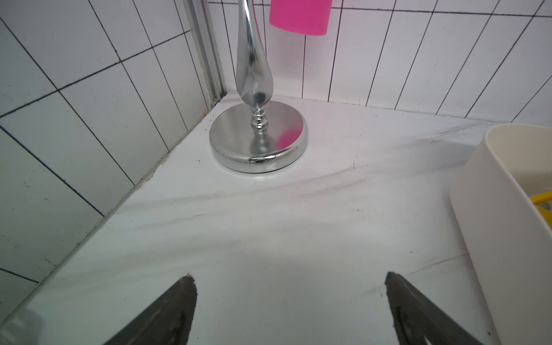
distance camera to the spot at <371, 116> (centimetres):
33.8
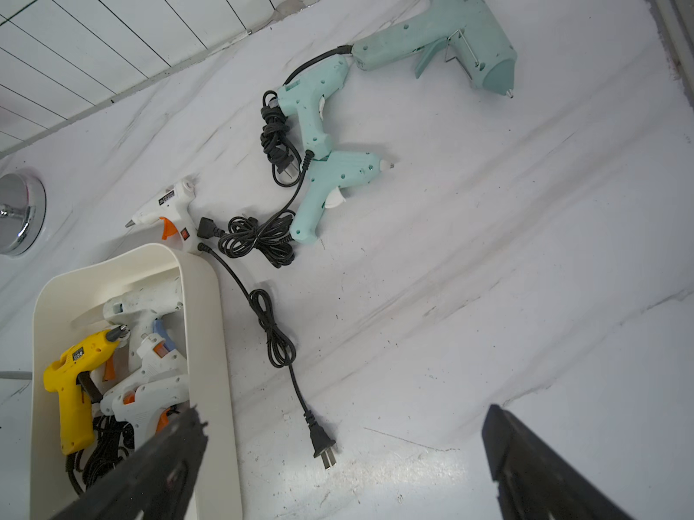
distance camera to the spot at <193, 298> (centimetres):
33.5
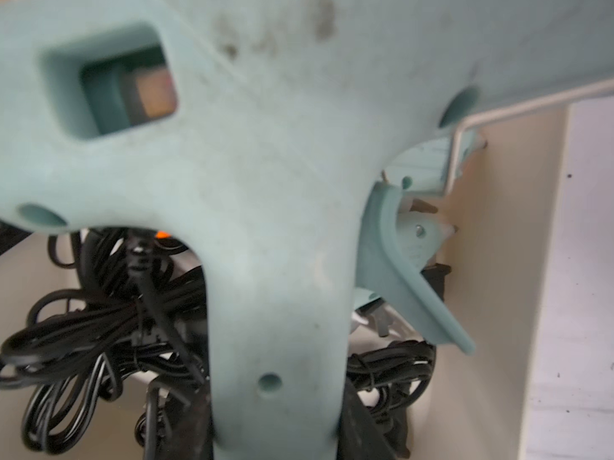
distance camera to the spot at <607, 331> (centimetres):
20.2
